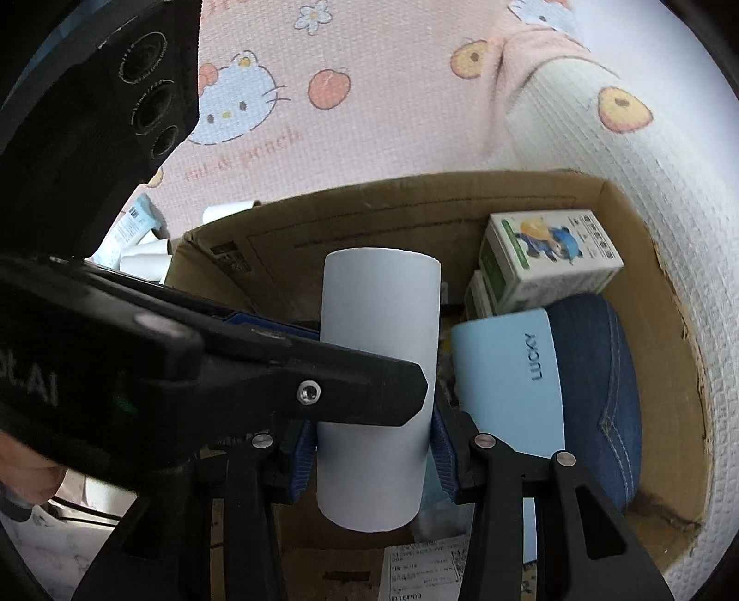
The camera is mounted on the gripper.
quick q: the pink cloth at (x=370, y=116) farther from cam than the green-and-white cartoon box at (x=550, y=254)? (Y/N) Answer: Y
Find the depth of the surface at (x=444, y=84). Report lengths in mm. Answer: 318 millimeters
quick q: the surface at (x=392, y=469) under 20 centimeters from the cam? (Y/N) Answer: Y
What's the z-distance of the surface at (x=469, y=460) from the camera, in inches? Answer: 3.0 inches
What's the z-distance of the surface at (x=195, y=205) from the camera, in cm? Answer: 43.1 centimeters
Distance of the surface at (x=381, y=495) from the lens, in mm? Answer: 93 millimeters
